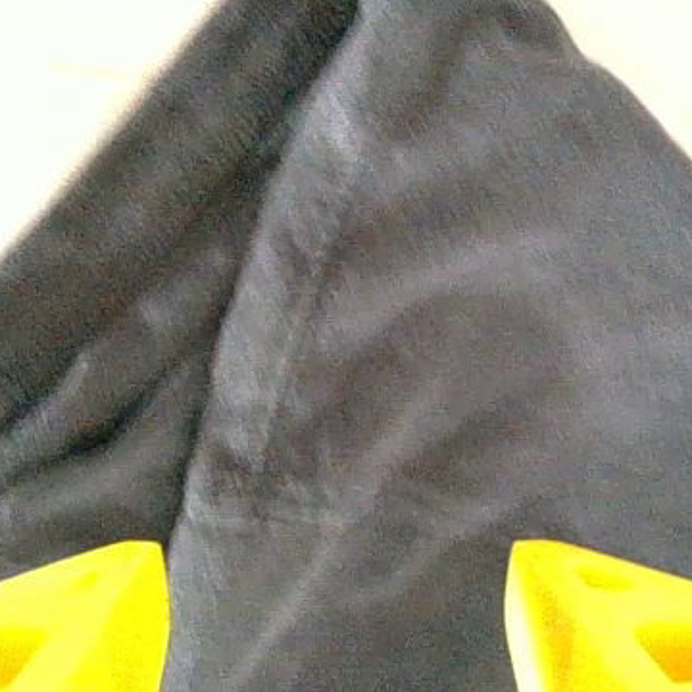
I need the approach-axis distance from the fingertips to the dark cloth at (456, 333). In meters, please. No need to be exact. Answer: 0.10 m along the approach axis.
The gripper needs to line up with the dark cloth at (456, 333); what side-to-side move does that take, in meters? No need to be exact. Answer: Around 0.03 m right.
